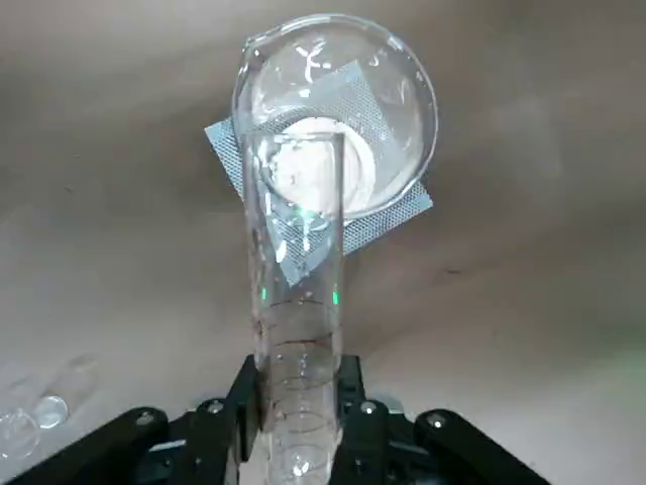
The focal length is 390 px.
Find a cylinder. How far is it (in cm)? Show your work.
Location: (293, 171)
Opposite edges: (252, 309), (339, 309)
Size in the image = 339 − 252 = 87 px
True size ≈ 2.8 cm
Depth = focal length × true size ÷ size in the image = 390 × 2.8 ÷ 87 = 12.6 cm
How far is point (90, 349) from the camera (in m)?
0.385
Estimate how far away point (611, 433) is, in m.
0.456
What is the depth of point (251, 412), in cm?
12.4
